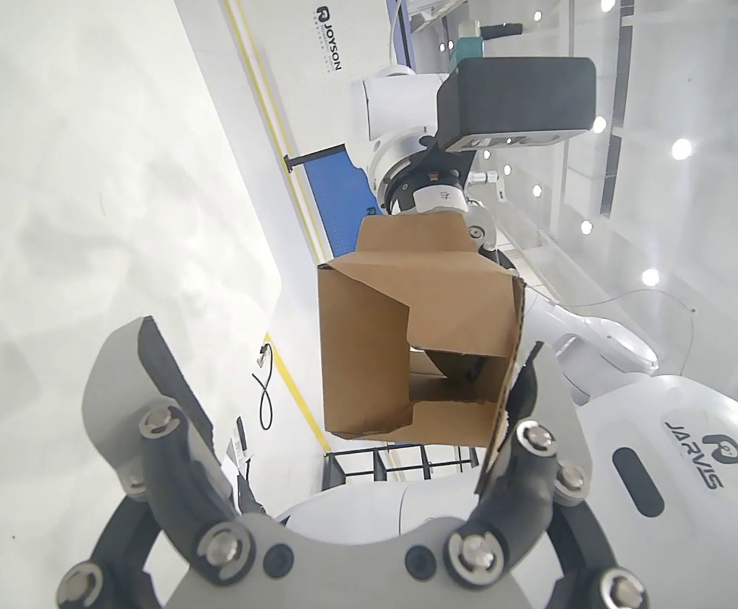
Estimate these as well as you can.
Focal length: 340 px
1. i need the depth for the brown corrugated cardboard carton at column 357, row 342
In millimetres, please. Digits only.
138
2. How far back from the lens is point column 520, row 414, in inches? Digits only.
3.9
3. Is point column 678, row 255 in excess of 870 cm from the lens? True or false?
False
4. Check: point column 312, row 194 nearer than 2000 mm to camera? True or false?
False
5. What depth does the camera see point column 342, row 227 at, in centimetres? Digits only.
330.6
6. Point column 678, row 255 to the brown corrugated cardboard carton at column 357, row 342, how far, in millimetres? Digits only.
5206
